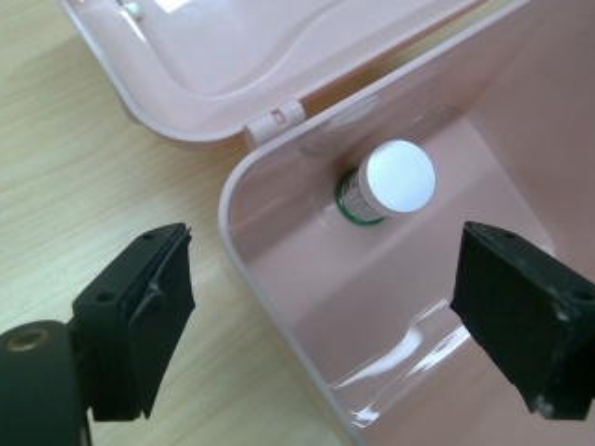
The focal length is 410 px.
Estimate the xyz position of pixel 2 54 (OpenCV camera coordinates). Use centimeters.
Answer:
(-17.8, -10.1, 23.6)

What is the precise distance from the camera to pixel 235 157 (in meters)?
0.259

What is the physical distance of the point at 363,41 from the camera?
16.6cm

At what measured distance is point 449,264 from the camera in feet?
0.903

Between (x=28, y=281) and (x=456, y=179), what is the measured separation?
27.8 centimetres

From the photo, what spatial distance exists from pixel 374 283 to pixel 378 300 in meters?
0.011

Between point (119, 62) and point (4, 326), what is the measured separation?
16.4 centimetres

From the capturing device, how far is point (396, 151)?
218mm

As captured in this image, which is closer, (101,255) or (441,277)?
(101,255)

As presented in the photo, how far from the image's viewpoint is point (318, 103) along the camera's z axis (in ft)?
0.480

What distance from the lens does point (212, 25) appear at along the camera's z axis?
0.557 feet

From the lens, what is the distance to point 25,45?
23.9cm

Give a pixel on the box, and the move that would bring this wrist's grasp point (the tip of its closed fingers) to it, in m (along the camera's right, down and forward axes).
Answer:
(542,112), offset (0.144, -0.075, 0.137)

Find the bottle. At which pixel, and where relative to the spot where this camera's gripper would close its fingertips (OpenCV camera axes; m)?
[393,183], offset (0.044, -0.029, 0.101)

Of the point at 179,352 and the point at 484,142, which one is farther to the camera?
the point at 484,142

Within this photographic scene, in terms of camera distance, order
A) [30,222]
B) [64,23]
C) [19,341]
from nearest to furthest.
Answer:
[19,341]
[30,222]
[64,23]

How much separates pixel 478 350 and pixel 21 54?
346mm

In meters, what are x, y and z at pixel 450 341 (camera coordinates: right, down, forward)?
(0.101, 0.078, 0.268)

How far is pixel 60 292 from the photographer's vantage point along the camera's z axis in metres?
0.223
